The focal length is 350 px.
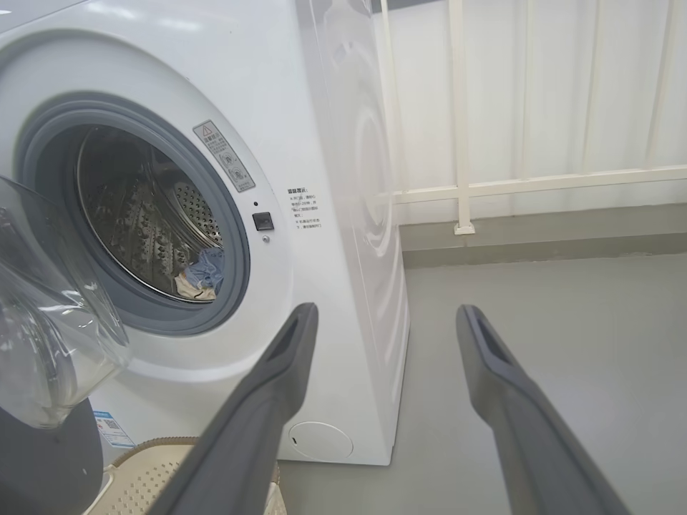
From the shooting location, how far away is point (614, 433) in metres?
0.535

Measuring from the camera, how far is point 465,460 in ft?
1.835

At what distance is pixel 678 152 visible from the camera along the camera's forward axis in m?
1.053

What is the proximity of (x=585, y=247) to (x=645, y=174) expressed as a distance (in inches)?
12.80

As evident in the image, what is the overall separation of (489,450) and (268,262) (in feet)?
1.607

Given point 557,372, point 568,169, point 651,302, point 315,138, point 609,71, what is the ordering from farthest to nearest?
1. point 568,169
2. point 609,71
3. point 651,302
4. point 557,372
5. point 315,138

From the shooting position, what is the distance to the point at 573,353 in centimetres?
72.4

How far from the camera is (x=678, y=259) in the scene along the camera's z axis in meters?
0.971

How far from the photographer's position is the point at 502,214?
52.93 inches

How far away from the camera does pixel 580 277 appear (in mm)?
994

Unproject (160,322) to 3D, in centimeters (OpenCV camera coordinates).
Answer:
(-28.2, 10.2, 55.9)

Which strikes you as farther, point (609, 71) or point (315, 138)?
point (609, 71)

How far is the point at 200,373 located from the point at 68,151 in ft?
1.202

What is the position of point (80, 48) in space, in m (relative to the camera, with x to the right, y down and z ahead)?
(-0.273, -0.216, 0.394)

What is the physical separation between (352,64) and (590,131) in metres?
0.998

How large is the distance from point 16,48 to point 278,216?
32.7cm

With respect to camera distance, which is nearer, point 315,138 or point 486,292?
point 315,138

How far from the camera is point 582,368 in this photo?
0.681 m

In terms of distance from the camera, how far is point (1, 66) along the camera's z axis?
425 millimetres

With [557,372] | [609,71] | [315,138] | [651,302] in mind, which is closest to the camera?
[315,138]

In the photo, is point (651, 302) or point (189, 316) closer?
point (189, 316)

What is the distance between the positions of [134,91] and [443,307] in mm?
848

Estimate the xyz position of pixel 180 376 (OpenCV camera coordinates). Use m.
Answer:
(-0.264, 0.194, 0.577)
